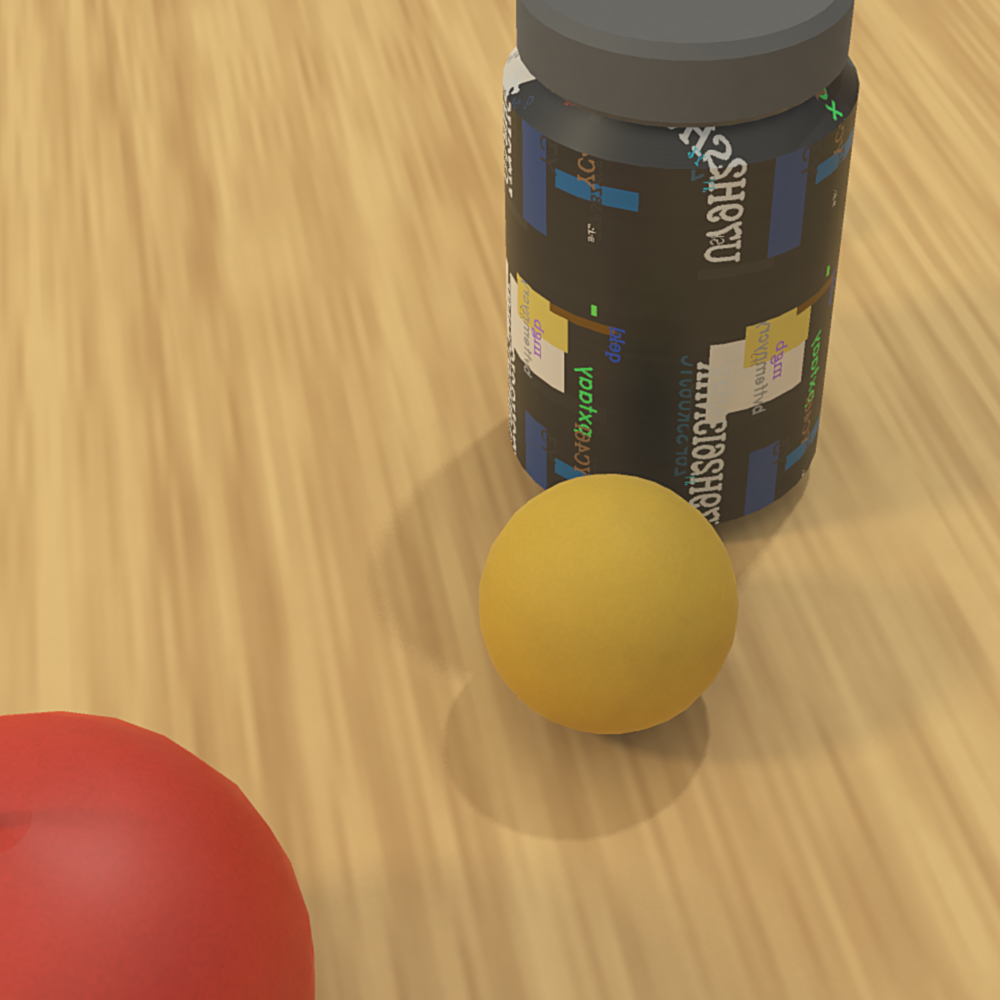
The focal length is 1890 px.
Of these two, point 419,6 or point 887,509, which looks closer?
point 887,509

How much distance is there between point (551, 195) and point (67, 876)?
0.489ft

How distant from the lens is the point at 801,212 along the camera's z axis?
1.045 feet

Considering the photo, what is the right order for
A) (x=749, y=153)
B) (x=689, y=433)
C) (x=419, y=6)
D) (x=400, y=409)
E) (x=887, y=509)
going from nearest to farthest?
(x=749, y=153), (x=689, y=433), (x=887, y=509), (x=400, y=409), (x=419, y=6)

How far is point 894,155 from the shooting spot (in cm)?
46.8

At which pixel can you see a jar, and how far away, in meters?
[675, 239], 0.314 meters

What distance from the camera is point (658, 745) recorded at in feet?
1.06

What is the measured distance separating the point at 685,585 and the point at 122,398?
151 millimetres

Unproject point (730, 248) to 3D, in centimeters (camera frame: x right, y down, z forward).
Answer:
(3.8, -4.2, 31.6)

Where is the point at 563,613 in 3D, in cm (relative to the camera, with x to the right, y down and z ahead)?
(1.0, 1.8, 29.8)

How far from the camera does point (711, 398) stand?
0.34 meters

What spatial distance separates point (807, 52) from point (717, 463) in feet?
0.26

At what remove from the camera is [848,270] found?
43.0cm

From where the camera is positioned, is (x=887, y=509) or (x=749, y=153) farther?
(x=887, y=509)

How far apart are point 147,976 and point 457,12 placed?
0.36 metres

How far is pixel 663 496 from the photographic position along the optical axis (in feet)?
1.02

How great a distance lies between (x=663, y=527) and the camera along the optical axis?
0.30 metres

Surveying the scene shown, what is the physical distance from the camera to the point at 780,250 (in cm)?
32.1
